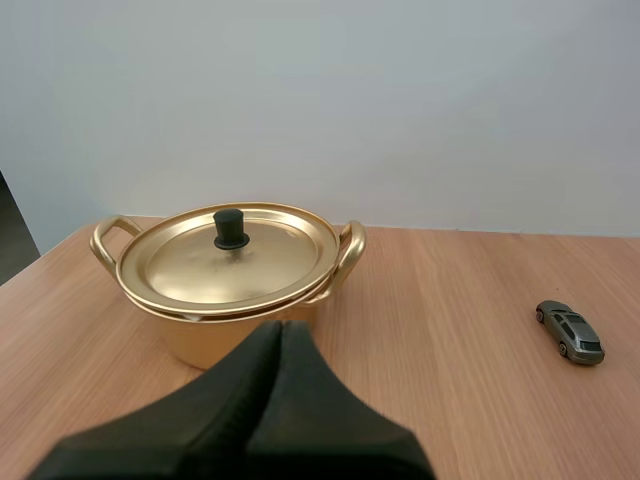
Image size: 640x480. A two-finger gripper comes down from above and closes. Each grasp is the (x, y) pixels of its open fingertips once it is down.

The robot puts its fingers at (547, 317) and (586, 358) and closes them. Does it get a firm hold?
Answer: No

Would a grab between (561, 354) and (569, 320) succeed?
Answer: No

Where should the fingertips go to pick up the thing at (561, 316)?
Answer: [[519, 331], [609, 337]]

